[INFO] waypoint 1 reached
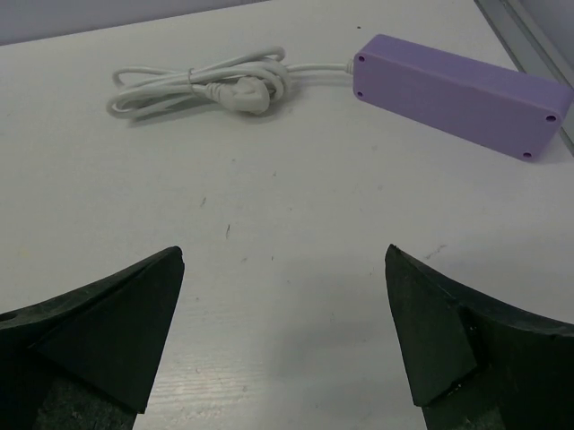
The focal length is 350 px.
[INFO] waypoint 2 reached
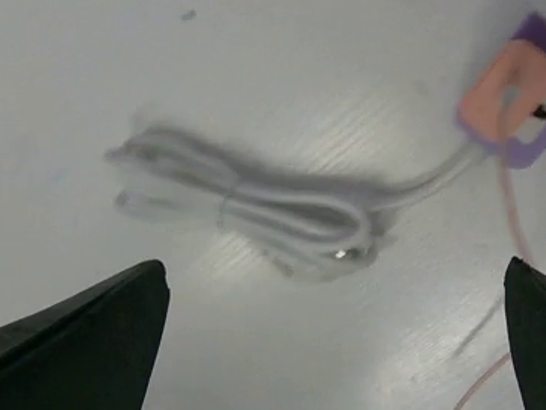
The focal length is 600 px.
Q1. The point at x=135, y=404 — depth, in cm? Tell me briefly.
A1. 13.7 centimetres or so.

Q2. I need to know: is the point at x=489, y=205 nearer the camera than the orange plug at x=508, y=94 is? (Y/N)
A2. N

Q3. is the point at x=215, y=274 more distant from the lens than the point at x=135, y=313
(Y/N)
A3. Y

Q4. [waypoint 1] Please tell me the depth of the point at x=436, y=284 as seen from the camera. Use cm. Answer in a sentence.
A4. It's roughly 10.0 centimetres from the lens.

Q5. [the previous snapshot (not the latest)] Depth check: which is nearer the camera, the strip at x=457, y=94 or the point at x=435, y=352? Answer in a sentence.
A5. The closer one is the point at x=435, y=352.

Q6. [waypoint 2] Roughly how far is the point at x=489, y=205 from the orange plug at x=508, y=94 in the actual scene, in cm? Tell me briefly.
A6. Approximately 10.2 centimetres.

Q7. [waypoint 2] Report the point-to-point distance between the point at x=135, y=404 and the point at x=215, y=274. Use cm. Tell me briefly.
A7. About 26.3 centimetres, straight-line.

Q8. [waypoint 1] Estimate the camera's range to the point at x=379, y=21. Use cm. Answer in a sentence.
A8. That's 38.9 centimetres.

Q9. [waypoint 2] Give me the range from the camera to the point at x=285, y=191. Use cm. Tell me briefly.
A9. Roughly 35.7 centimetres.

